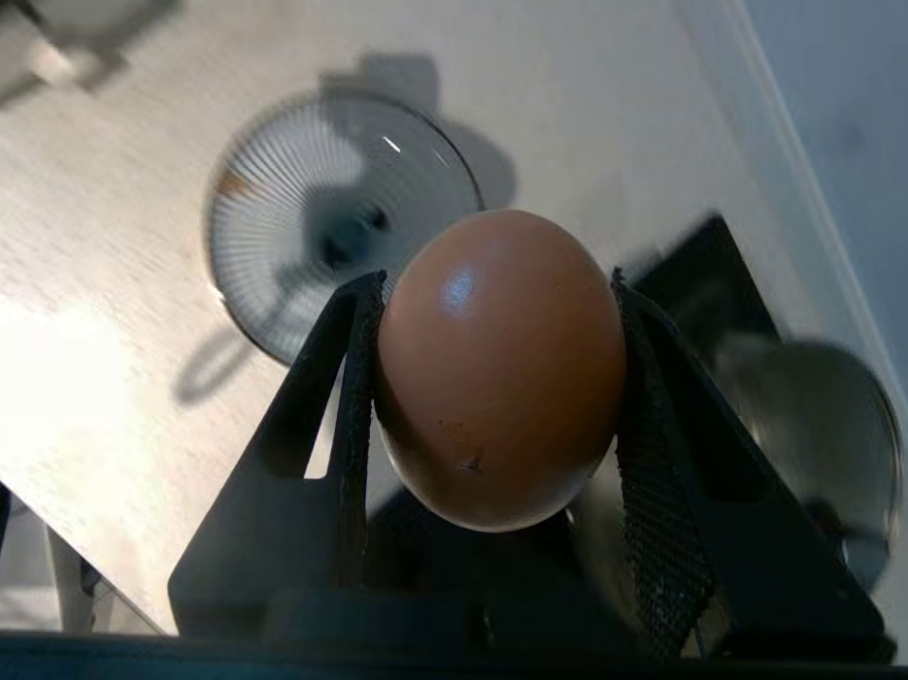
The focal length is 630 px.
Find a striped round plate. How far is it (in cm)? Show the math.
Position in the image: (266, 223)
Edges: (215, 286), (427, 116)
Span in the image = √((427 − 215)² + (286 − 116)²) = 272 px
Physical span ≈ 17.2 cm
Depth = focal length × physical span ÷ span in the image = 630 × 17.2 ÷ 272 = 39.8 cm
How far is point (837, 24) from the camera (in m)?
0.424
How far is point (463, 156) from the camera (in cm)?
42.6
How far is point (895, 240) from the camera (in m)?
0.499
